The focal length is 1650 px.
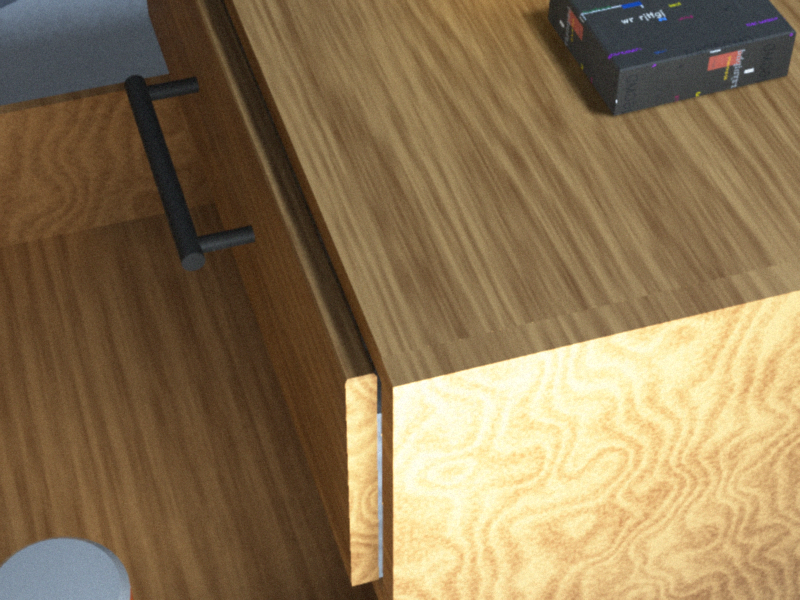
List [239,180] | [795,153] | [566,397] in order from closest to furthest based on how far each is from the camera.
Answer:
1. [566,397]
2. [795,153]
3. [239,180]

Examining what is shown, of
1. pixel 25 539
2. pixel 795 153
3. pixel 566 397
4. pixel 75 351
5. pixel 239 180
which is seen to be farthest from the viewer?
pixel 75 351

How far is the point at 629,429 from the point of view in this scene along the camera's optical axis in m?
0.646

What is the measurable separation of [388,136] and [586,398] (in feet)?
0.458

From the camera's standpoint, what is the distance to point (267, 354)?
99.5 centimetres

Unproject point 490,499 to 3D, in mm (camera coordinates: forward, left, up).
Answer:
(650, -36, -78)

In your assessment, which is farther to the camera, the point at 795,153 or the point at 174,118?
the point at 174,118

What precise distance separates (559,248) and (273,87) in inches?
5.92

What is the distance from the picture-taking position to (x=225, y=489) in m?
0.925

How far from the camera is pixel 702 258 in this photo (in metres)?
0.629

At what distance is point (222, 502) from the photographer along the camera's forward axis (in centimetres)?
91.8

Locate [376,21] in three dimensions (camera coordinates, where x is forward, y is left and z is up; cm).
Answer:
(73.2, 1.0, 12.3)

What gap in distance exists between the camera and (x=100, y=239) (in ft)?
3.491

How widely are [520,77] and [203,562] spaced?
0.339 meters

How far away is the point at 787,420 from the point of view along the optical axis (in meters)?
0.676

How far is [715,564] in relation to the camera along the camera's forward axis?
73.9 cm

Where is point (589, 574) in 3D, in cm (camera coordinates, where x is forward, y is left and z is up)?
(71.2, -8.2, -11.8)

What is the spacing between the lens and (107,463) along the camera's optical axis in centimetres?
93.7

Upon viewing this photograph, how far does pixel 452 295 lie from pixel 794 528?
8.86 inches

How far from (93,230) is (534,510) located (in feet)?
1.623

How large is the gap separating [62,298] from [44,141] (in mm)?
98

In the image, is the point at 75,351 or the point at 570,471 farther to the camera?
the point at 75,351
